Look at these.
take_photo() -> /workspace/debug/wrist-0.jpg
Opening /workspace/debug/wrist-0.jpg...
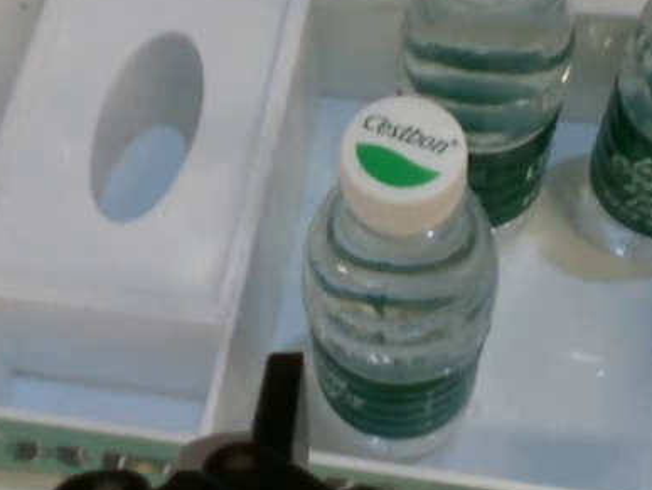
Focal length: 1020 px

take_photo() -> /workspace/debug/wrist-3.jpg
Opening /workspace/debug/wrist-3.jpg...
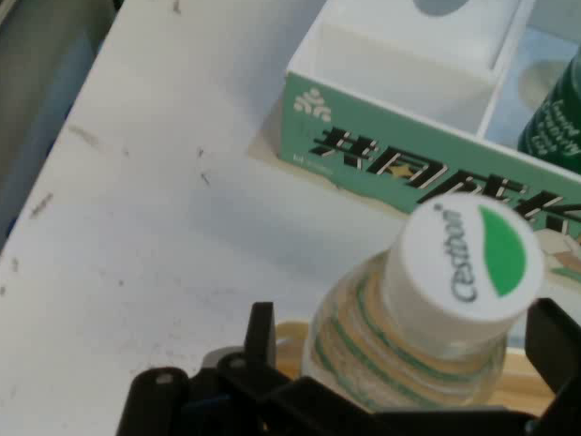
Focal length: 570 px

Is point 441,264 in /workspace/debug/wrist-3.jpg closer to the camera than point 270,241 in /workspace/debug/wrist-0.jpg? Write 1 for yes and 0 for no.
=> 1
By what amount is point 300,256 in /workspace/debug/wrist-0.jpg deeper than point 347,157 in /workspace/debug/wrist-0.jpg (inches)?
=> 7.7 inches.
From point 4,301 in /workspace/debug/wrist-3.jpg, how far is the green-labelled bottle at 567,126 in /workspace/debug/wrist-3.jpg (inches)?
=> 12.2 inches.
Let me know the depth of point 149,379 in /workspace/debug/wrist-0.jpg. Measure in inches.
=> 16.0 inches.
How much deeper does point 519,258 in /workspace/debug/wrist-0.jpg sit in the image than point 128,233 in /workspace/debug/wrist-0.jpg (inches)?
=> 2.7 inches.
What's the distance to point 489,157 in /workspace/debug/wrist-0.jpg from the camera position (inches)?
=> 14.2 inches.
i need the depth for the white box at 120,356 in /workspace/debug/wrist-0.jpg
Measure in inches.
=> 15.3 inches.
